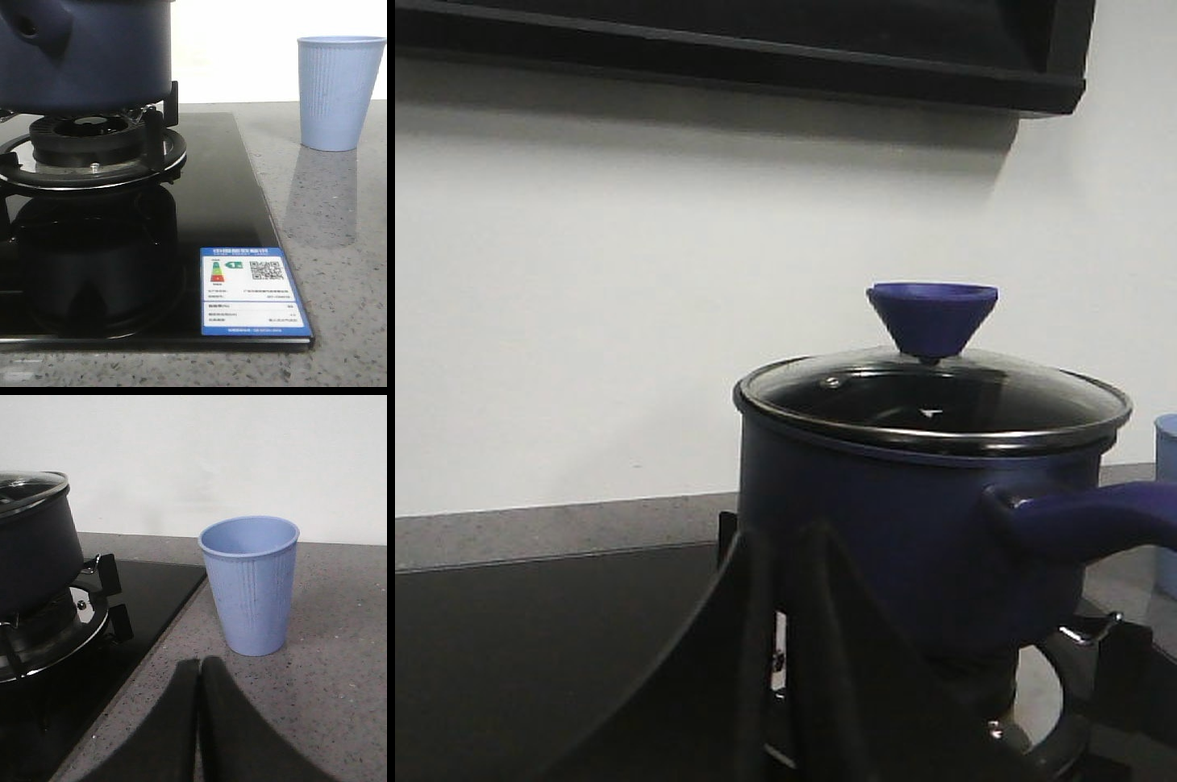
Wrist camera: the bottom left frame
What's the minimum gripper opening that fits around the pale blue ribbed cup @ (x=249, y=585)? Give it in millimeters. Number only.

68

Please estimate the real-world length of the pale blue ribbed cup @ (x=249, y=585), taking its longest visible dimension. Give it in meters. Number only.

0.123

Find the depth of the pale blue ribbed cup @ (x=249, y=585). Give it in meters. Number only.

0.298

